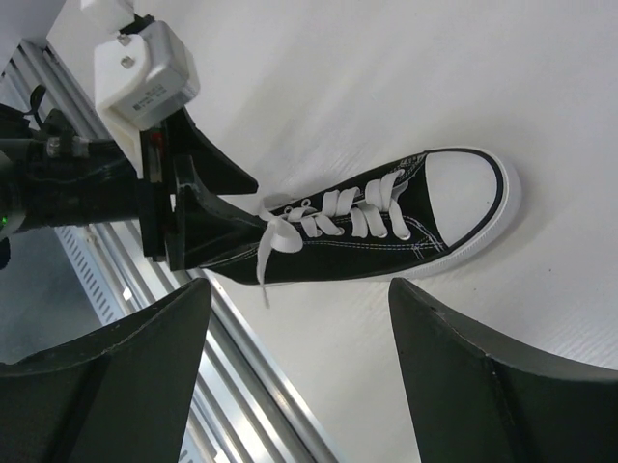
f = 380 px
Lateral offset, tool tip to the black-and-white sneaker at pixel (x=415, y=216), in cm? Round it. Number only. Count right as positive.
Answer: +8
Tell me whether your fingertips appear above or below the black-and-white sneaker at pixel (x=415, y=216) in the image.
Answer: below
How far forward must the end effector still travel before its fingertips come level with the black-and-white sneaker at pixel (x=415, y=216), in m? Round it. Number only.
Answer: 0.10
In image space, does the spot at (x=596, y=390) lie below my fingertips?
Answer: yes
